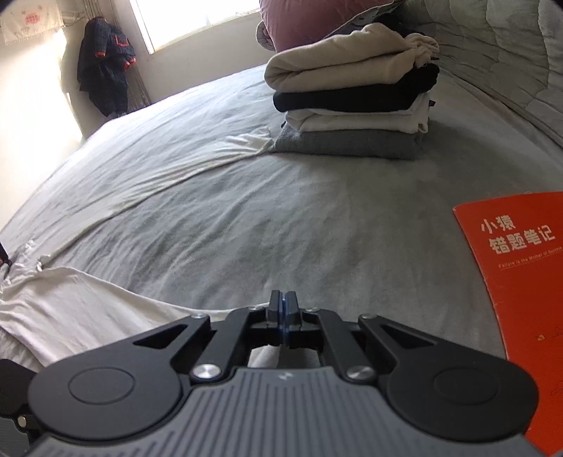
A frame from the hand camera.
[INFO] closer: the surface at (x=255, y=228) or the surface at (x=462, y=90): the surface at (x=255, y=228)
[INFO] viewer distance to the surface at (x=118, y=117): 211.5cm
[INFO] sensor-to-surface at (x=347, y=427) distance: 3.7cm
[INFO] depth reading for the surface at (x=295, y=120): 33.5cm
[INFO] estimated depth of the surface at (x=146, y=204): 36.5cm
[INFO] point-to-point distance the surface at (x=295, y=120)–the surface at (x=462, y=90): 34.8cm
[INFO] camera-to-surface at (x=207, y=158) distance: 41.8cm
